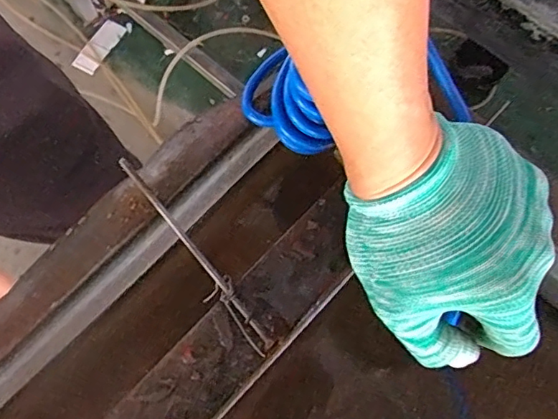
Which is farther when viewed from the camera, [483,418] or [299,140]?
[483,418]

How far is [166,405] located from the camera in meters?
0.311

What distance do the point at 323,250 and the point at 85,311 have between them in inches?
6.83

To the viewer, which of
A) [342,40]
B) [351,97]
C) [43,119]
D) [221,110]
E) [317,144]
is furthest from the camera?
[43,119]

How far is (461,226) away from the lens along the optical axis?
25.7 centimetres

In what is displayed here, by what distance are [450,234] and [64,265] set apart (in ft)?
0.769

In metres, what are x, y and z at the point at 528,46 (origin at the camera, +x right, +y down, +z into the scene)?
(0.194, -0.127, 0.415)

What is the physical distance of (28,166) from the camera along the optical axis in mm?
515

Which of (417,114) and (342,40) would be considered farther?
(417,114)

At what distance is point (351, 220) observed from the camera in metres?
0.284

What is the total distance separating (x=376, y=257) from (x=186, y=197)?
150 millimetres

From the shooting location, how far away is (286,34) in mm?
201

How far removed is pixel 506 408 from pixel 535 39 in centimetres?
29.5

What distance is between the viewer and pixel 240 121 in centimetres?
36.5

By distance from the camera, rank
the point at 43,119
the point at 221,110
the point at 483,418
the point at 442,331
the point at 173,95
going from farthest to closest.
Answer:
the point at 173,95 > the point at 43,119 > the point at 483,418 > the point at 221,110 > the point at 442,331

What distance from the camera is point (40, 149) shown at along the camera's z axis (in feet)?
1.666

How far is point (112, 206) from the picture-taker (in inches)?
13.79

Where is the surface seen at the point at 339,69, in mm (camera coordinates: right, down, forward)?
(23, -53, 201)

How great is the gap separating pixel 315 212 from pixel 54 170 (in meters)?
0.305

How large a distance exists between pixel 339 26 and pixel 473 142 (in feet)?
0.436

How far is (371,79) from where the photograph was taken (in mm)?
202

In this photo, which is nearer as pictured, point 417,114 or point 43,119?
point 417,114

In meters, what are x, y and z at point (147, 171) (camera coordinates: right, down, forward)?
(-0.089, -0.025, 0.358)
